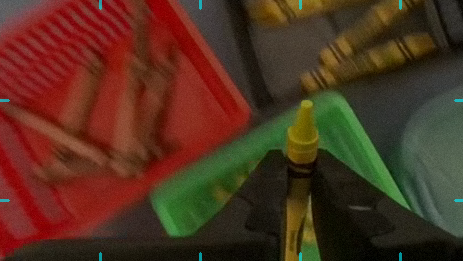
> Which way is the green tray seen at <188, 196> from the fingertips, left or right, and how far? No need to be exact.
left by 2 in
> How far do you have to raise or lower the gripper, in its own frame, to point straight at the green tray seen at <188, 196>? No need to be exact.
down by 2 in
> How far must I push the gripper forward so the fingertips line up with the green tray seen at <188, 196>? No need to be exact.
3 in
